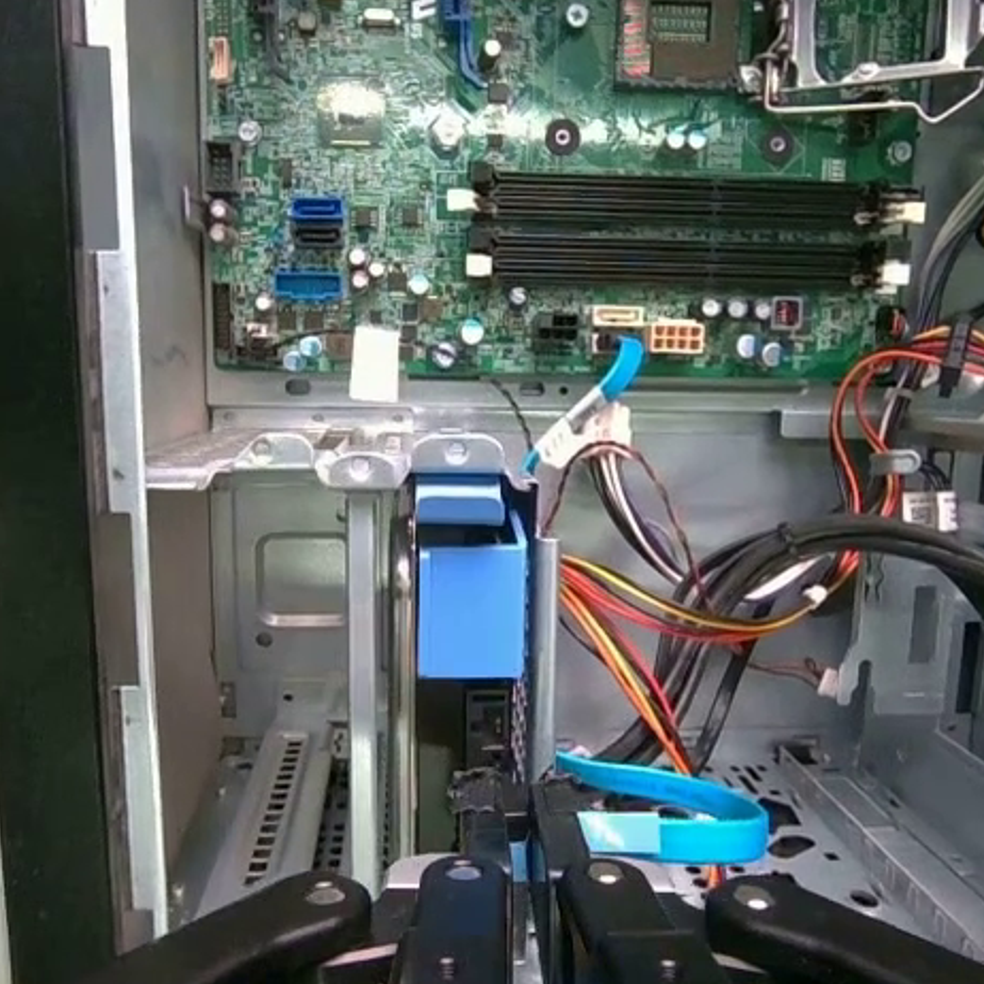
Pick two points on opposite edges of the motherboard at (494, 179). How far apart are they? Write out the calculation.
Actual size ~ 24.5 cm
Opposite edges: (205, 179), (910, 179)
Apparent size = 910 - 205 = 705 px
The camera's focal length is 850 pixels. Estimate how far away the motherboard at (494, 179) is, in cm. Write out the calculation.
Distance = focal length * actual size / apparent size = 850 * 24.5 / 705 = 29.5 cm
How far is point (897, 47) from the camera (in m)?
0.286
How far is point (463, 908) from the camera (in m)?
0.104
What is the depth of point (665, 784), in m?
0.224
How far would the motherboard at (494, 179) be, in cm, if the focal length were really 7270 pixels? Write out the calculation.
Distance = focal length * actual size / apparent size = 7270 * 24.5 / 705 = 252.6 cm
